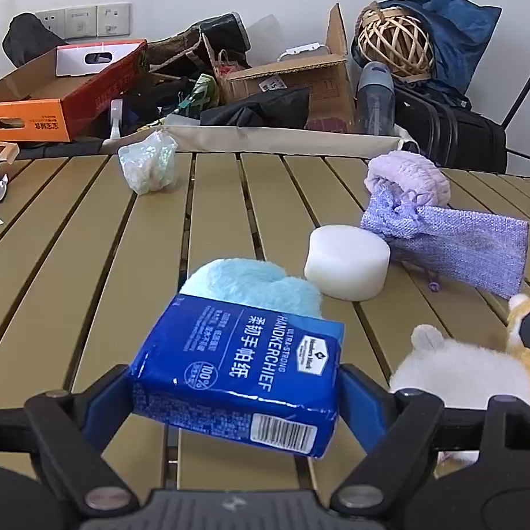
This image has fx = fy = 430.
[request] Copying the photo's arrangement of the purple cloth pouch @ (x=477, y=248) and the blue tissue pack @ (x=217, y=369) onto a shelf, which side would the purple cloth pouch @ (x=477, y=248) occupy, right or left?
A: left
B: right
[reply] B
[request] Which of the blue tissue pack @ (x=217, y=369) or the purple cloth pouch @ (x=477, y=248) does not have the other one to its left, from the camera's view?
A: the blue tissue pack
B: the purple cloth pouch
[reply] A
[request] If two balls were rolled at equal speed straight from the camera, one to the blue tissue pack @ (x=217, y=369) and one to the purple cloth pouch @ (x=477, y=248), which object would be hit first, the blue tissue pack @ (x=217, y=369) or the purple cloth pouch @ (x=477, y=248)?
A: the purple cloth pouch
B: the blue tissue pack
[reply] B
